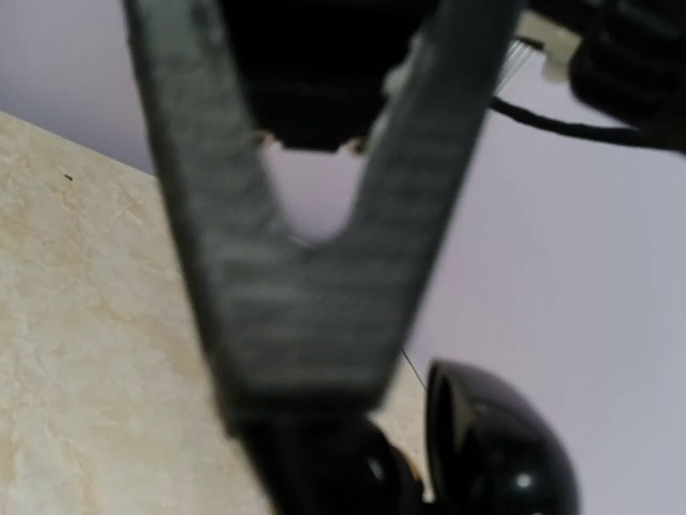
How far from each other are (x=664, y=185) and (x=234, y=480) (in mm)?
580

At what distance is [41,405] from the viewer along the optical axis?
1.077 ft

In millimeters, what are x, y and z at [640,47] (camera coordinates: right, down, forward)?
(59, -41, 95)

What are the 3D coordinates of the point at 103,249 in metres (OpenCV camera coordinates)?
(-0.226, -0.008, 0.504)

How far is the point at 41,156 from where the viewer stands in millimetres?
552

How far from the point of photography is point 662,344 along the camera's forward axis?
0.552 meters

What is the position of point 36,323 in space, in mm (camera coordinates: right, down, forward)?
(-226, 49, 379)

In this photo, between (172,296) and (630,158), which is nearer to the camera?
(172,296)

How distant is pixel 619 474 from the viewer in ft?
1.771

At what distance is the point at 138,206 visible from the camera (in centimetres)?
60.8

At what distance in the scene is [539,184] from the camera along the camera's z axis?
74.1 centimetres

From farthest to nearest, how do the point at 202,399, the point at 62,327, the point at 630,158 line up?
1. the point at 630,158
2. the point at 202,399
3. the point at 62,327

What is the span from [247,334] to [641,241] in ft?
2.213

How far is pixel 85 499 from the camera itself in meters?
0.299

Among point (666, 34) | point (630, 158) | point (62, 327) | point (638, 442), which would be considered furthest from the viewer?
point (630, 158)

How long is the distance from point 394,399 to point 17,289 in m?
0.437

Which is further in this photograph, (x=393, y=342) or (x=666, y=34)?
(x=666, y=34)

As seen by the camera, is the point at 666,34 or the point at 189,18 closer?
the point at 189,18

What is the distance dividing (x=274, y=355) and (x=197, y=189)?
1.6 centimetres

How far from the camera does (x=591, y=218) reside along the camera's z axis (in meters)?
0.667

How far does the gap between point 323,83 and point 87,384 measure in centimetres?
35.1

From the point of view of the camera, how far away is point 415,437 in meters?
0.608

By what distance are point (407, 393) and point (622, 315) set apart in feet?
0.918
